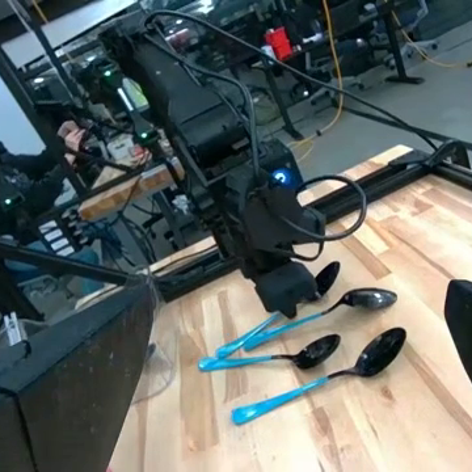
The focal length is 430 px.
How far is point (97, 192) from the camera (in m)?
1.848
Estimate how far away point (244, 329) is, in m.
0.590
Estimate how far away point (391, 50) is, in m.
5.098
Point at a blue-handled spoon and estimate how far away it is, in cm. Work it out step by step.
Position in the image: (378, 355)
Edges: (242, 424), (404, 341)
Apparent span = sqrt((404 - 242)**2 + (424 - 341)**2) = 182 px
True span ~ 19.1 cm
Depth = focal length * true span / apparent span = 430 * 19.1 / 182 = 45.1 cm
